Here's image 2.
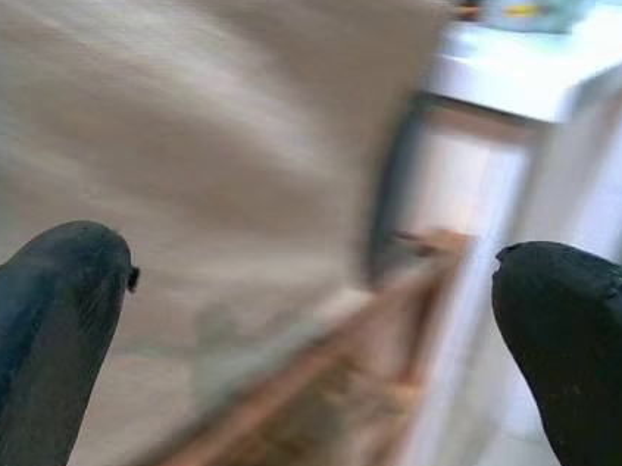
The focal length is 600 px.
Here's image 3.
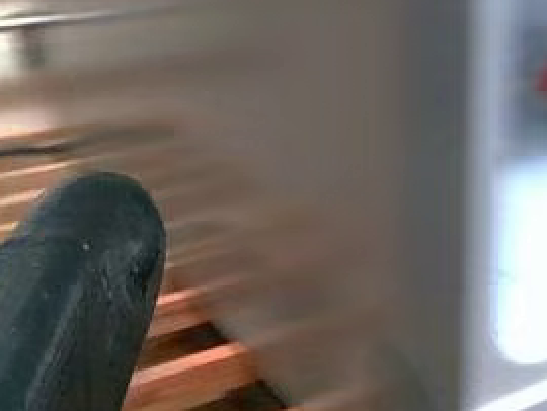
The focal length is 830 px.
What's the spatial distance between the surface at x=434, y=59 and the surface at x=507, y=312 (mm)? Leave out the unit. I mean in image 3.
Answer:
104
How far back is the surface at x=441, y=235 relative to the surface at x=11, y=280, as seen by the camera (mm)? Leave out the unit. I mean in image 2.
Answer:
477
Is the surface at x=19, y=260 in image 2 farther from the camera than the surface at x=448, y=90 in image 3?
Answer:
No.
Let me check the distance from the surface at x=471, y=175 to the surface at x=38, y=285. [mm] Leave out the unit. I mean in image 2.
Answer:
484
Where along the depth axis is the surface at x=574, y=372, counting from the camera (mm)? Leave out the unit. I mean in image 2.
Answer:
83
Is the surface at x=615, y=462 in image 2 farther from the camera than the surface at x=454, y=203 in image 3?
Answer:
No.
